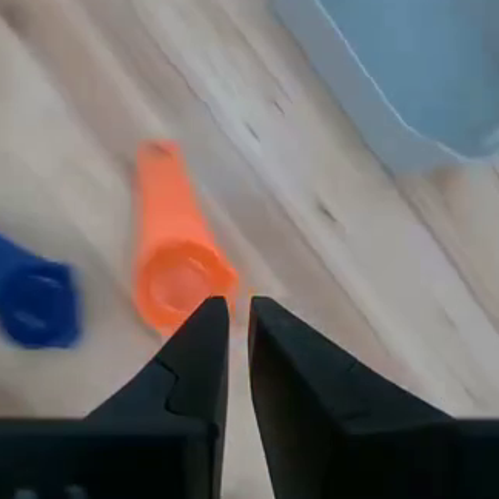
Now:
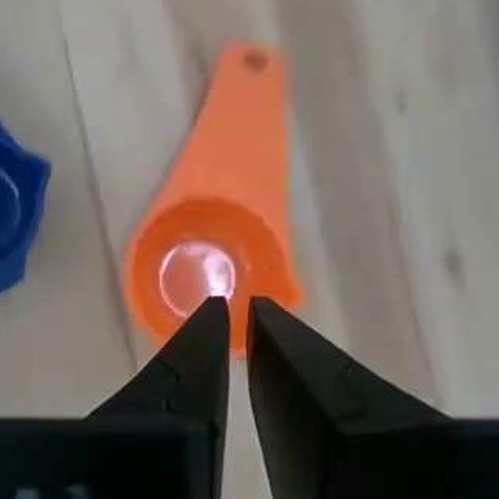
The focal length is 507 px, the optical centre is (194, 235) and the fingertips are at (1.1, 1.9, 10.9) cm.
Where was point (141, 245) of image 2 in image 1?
[140, 284]
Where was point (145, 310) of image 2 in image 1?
[157, 319]
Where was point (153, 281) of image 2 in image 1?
[156, 304]
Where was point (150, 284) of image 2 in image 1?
[154, 303]
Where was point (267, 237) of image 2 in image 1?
[207, 254]
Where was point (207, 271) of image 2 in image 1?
[185, 282]
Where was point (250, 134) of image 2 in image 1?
[173, 198]
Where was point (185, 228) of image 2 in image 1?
[160, 266]
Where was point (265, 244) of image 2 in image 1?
[207, 258]
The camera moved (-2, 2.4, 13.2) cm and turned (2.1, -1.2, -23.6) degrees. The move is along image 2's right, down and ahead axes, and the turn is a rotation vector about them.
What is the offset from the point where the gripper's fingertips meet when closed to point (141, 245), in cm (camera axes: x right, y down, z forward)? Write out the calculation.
In image 1: (140, 284)
Lens distortion: small
Without the rotation = (140, 284) rotated by (-2.1, 1.2, 23.6) degrees = (131, 279)
Disparity in y = 279 - 245 = 34 px
Pixels from centre = 279 - 235 = 44 px
Depth = (focal length × move down - pixels from centre × move ahead) / disparity = (507 × 2.4 - 44 × 13.2) / 34 = (1216.8 - 580.8) / 34 = 636 / 34 = 18.7 cm
Right of the camera = (x - centre x) × depth / focal length = (141 - 194) × 18.7 / 507 = -2.0 cm
Down from the camera = (y - centre y) × depth / focal length = (245 - 235) × 18.7 / 507 = 0.4 cm
Offset = (right, down, depth) - fingertips = (-2.0, 0.4, 18.7) - (1.1, 1.9, 10.9) = (-3.1, -1.5, 7.8) cm
If I closed now, would that point be between the fingertips? no
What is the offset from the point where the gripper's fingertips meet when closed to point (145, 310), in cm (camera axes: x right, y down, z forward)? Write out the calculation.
In image 1: (157, 319)
Lens distortion: small, but the shift is too small to rely on once the turn is undone
Depth by eye ≈ 18.3 cm
Right of the camera = (x - centre x) × depth / focal length = (145 - 194) × 18.3 / 507 = -1.8 cm
Down from the camera = (y - centre y) × depth / focal length = (310 - 235) × 18.3 / 507 = 2.7 cm
Offset = (right, down, depth) - fingertips = (-1.8, 2.7, 18.3) - (1.1, 1.9, 10.9) = (-2.9, 0.8, 7.4) cm
If I closed now, would that point be between the fingertips? no
